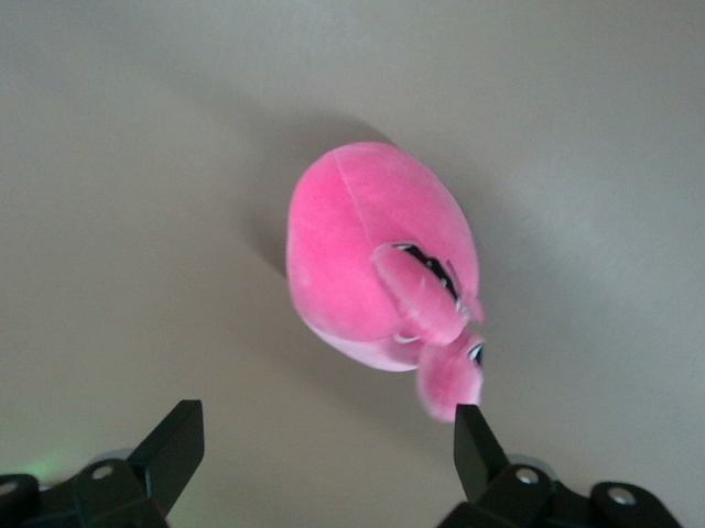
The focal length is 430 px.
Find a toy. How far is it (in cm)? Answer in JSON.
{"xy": [382, 272], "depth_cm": 22.3}
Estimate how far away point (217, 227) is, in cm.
39.3
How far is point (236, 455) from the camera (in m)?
0.508
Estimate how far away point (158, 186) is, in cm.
37.9
